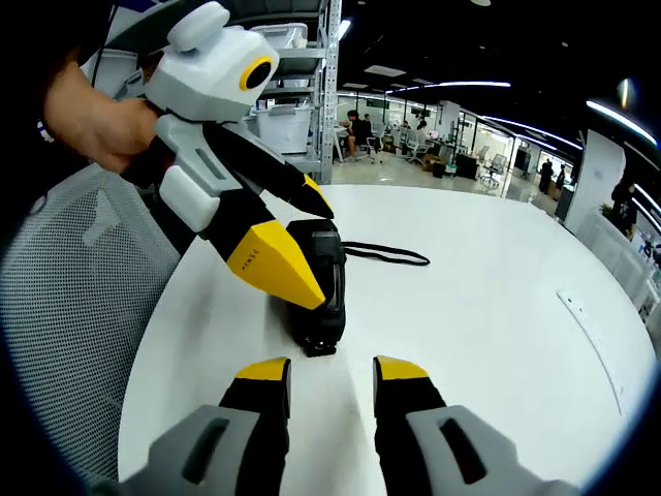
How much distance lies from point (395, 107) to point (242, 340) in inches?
258.88

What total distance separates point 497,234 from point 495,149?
19.743 ft

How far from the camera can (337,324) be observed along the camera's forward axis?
0.512ft

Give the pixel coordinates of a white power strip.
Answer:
[594, 331]

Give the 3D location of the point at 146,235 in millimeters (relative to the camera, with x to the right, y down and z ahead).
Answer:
(-257, -28, 216)

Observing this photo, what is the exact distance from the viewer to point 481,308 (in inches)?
8.07

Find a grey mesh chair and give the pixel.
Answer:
(72, 311)

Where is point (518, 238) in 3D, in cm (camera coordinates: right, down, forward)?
(41.8, -3.9, 36.2)

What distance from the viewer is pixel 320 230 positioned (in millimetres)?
160

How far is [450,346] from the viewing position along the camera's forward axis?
0.169 m

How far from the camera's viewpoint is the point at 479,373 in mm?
142

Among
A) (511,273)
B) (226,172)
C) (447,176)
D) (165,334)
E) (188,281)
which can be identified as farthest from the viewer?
(447,176)

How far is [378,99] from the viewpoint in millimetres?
4861

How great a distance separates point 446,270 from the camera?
262 mm

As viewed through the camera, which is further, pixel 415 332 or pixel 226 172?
pixel 415 332

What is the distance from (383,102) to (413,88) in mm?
1028

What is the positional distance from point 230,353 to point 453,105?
6.675 meters

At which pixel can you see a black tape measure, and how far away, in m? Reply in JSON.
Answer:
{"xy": [328, 258], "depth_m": 0.146}

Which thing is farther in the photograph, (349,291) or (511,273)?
(511,273)

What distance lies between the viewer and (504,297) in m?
0.218
